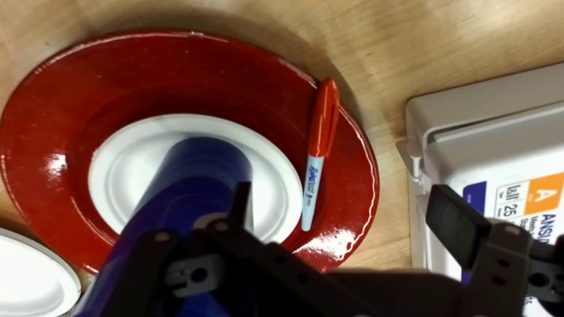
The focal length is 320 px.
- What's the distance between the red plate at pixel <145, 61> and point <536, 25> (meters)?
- Around 0.214 meters.
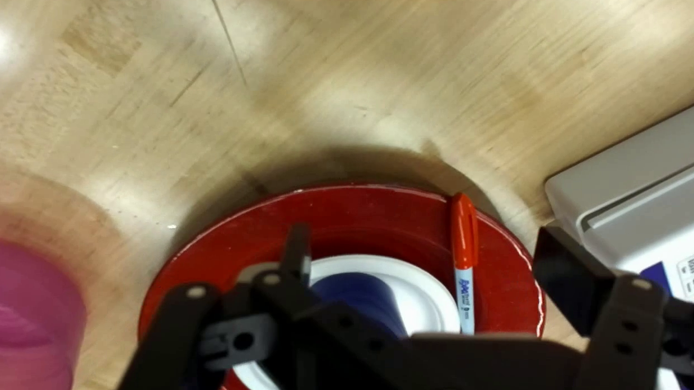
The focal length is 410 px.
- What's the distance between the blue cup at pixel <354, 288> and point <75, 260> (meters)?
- Around 0.162 meters.
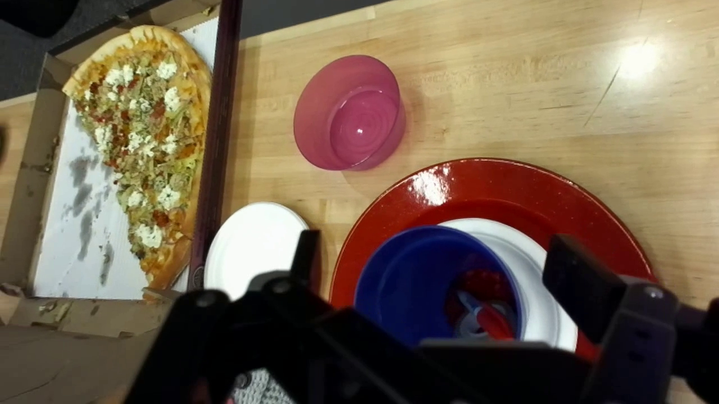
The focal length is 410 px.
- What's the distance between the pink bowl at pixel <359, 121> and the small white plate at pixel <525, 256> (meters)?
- Around 0.216 meters.
